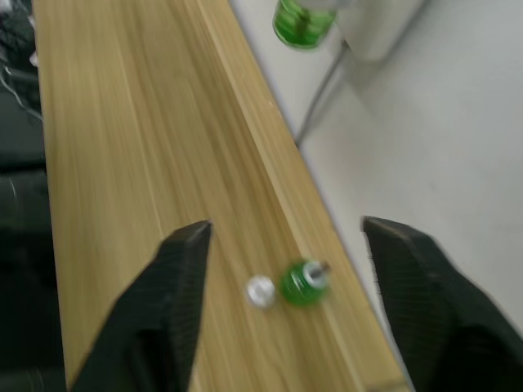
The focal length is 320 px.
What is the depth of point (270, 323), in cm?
31.6
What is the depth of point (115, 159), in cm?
36.1
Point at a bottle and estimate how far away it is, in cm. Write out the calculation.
Location: (303, 282)
Endpoints: (280, 283), (328, 283)
Apparent span = 328 - 280 = 48 px
Physical span ≈ 4.8 cm
Depth = focal length · physical span / apparent span = 320 · 4.8 / 48 = 32.0 cm
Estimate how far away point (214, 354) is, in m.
0.293
